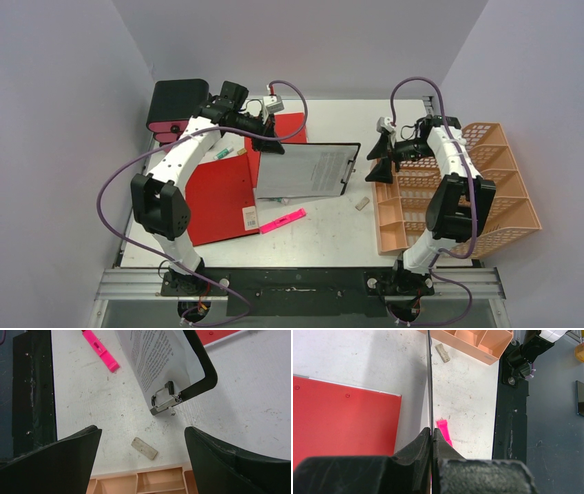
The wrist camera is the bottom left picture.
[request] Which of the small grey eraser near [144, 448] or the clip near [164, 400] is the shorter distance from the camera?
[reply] The clip.
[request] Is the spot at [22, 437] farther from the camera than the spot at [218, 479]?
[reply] Yes.
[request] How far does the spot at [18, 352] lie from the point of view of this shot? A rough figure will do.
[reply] 455mm.
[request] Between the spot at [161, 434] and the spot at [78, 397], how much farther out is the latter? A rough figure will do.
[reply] 66mm.
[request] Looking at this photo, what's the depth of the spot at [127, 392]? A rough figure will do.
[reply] 347mm.
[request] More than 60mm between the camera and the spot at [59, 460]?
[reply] Yes.
